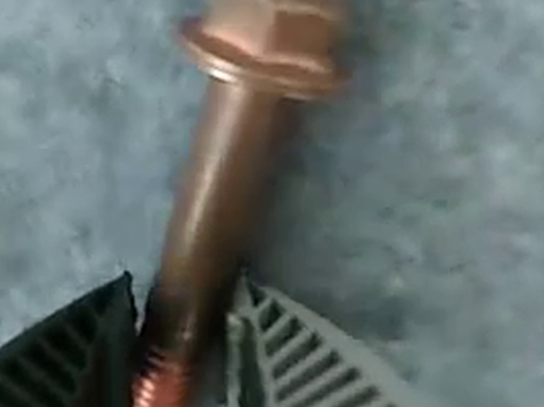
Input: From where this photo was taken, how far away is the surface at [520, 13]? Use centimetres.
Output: 10.9 centimetres
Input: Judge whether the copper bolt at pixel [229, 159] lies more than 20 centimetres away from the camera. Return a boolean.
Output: False
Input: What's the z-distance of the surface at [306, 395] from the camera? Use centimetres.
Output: 10.0 centimetres
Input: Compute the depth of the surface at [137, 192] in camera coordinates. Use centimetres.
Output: 12.0 centimetres
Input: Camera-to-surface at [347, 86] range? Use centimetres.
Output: 11.3 centimetres
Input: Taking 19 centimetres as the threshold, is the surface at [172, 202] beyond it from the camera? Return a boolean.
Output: False
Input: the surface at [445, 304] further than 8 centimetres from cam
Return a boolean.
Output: True
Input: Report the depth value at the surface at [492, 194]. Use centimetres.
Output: 11.6 centimetres
